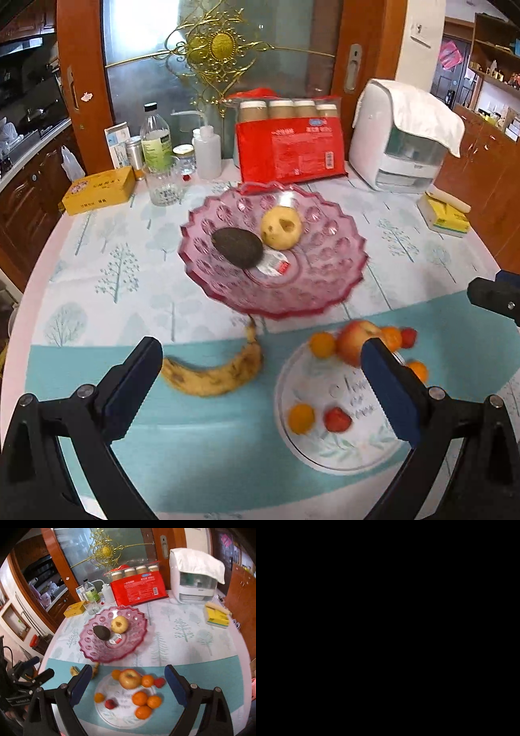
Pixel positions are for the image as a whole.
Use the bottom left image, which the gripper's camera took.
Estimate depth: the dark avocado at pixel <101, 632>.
0.377 meters.

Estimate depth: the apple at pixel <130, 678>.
0.244 meters.

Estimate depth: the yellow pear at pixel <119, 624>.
0.383 meters.

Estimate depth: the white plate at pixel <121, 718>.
0.222 meters.

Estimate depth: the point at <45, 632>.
1.176 meters.

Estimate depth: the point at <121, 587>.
0.441 meters.

